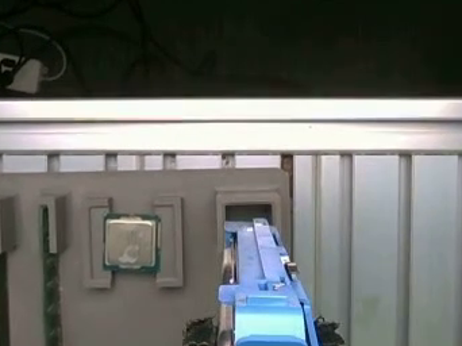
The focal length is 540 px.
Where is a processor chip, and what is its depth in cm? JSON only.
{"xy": [131, 233], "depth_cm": 34.5}
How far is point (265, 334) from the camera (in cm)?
12.8
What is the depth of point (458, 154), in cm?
35.9
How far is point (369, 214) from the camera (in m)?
0.362
